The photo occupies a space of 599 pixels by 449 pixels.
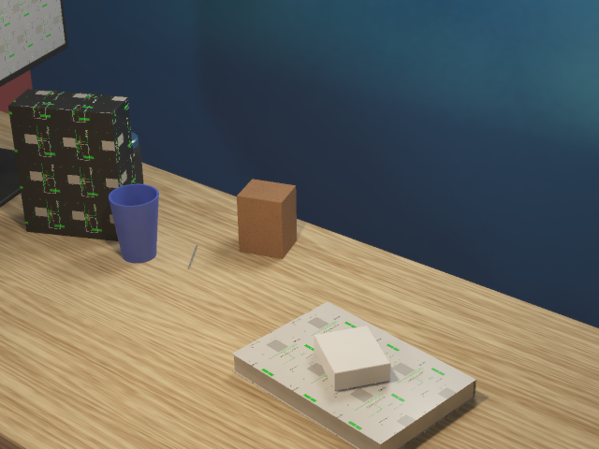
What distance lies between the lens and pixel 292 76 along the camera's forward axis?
212.4cm

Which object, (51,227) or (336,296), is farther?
(51,227)

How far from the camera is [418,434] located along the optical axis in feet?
4.331

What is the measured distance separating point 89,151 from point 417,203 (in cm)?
64.5

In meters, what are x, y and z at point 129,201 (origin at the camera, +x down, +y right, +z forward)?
(-0.034, -0.249, 1.687)

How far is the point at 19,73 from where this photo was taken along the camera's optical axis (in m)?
1.955

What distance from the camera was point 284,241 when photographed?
167.5cm

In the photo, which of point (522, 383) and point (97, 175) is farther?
point (97, 175)

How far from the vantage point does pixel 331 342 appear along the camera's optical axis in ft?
4.577

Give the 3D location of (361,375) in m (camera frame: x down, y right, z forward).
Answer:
(0.178, 0.073, 1.352)

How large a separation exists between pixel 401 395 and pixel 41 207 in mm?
680

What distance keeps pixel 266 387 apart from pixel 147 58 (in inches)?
44.77

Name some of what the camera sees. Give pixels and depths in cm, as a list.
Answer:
- book [358, 408]: 132.3 cm

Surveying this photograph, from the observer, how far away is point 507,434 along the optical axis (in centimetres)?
131.9

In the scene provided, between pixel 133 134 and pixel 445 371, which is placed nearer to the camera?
pixel 445 371

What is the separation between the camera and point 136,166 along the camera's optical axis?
1.846 meters

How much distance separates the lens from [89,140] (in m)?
1.662

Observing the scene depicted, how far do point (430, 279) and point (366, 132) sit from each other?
505 millimetres
